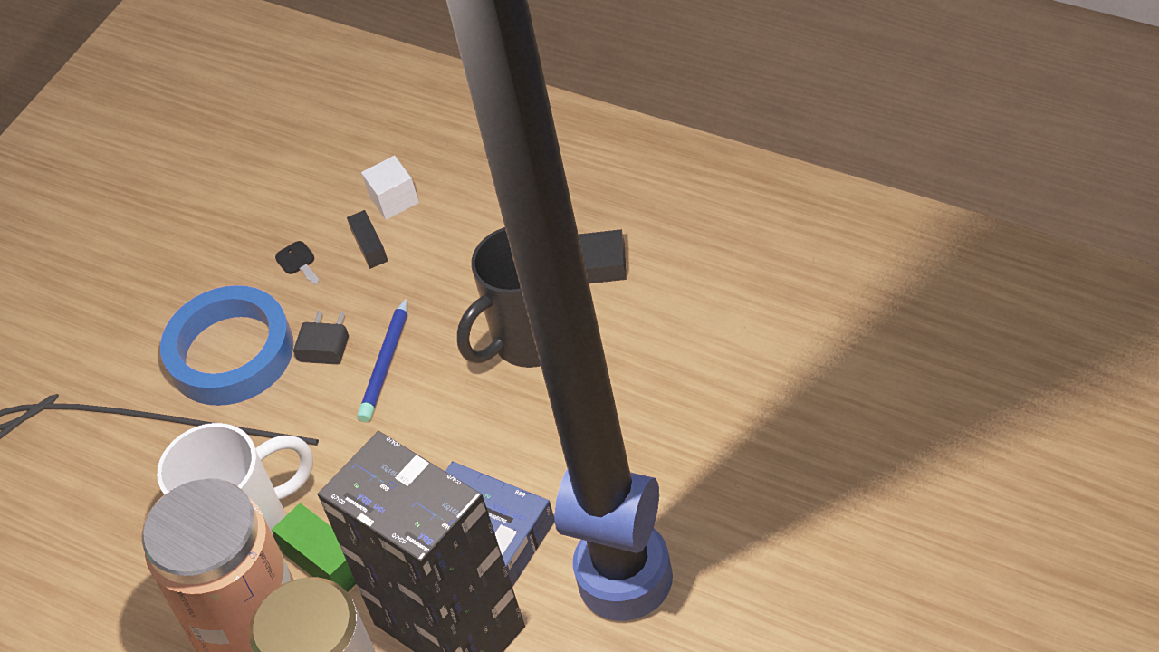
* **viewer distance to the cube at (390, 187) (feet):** 6
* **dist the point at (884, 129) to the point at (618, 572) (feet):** 4
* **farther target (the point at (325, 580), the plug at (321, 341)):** plug at (321, 341)
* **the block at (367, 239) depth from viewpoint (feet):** 6
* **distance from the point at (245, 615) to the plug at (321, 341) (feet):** 1
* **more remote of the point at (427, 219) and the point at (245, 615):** point at (427, 219)
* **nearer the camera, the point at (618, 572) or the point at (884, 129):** point at (618, 572)
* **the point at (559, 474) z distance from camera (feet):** 5
